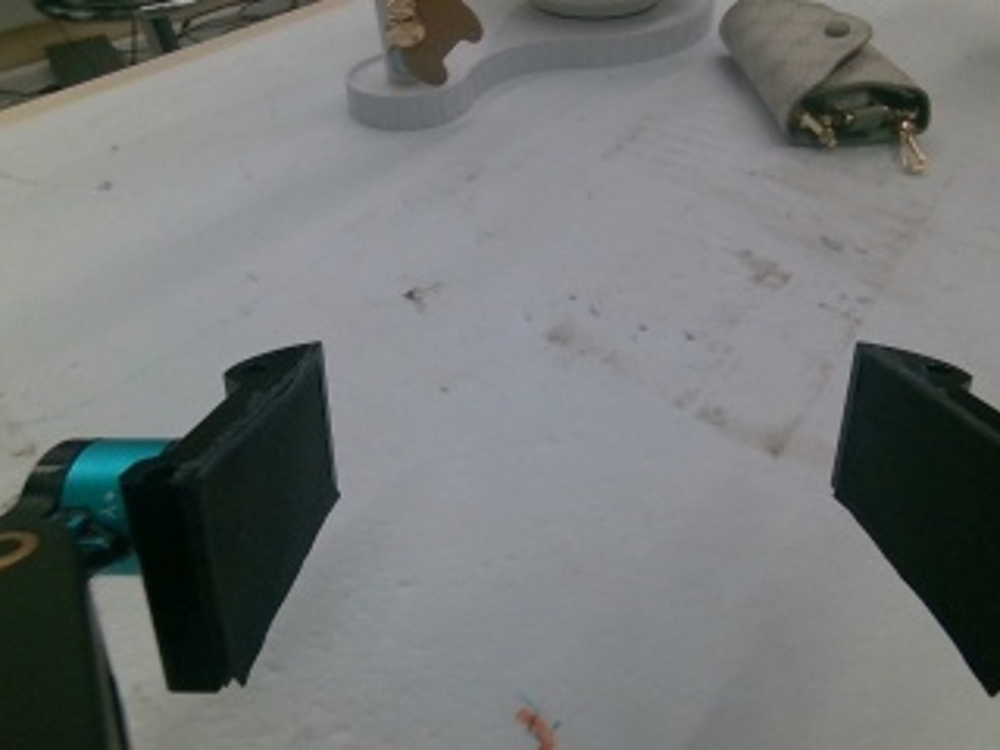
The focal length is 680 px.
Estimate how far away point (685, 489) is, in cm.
16.6
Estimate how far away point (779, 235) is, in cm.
24.0
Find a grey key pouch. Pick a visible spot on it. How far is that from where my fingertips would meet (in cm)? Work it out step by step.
Where the fingertips would meet: at (583, 420), depth ≈ 11.4 cm
Grey key pouch: at (845, 101), depth ≈ 27.7 cm
Forward = object depth - fingertip depth = 27.7 - 11.4 = 16.3 cm
Right of the fingertips ≈ 12.2 cm
Down from the fingertips ≈ -12.0 cm
Total distance = √(forward² + right² + down²) = √(16.3² + 12.2² + (-12.0)²) = 23.6 cm
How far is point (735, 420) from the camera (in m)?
0.181
